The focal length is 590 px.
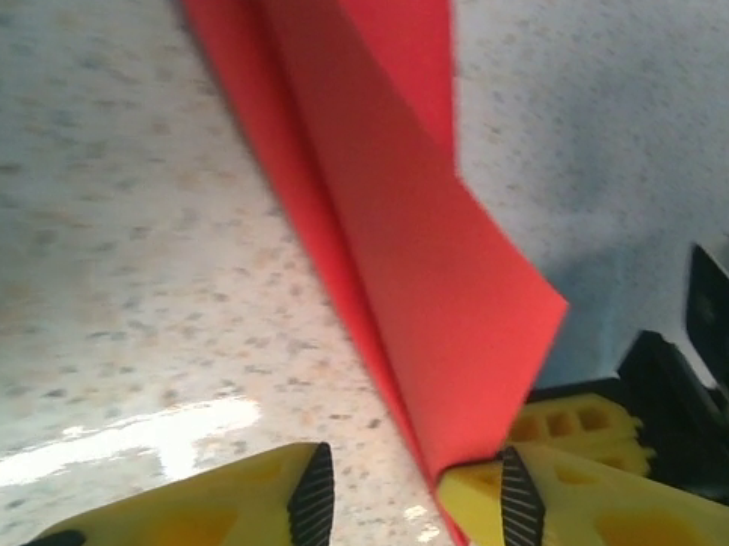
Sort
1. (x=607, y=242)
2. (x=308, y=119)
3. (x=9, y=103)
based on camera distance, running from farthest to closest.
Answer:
1. (x=607, y=242)
2. (x=308, y=119)
3. (x=9, y=103)

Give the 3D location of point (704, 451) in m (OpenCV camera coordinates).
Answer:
(0.106, 0.056, 0.176)

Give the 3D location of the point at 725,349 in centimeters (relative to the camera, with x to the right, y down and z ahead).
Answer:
(10.5, 2.2, 16.3)

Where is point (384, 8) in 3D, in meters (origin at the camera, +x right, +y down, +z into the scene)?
(0.005, -0.067, 0.147)

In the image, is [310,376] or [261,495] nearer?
[261,495]

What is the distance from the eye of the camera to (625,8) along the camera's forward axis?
0.231 m

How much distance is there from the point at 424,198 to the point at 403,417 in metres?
0.081

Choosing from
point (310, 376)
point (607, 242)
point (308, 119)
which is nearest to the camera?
point (308, 119)

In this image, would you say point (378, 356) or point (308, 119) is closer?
point (308, 119)

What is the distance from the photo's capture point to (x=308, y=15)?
0.114 m

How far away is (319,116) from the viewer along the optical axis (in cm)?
12.5

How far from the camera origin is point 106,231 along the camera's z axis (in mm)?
117

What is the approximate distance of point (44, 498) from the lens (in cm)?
12.0

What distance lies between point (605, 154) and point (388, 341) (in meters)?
0.148

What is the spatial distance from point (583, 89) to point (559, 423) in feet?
0.416

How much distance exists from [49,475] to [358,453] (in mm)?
85

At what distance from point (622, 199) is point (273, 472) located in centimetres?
23.4

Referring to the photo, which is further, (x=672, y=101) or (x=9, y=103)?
(x=672, y=101)

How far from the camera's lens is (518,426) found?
0.637 feet

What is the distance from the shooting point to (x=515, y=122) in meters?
0.197

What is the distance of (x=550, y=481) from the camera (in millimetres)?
73

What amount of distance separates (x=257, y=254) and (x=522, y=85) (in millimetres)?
113

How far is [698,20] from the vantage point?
11.12 inches
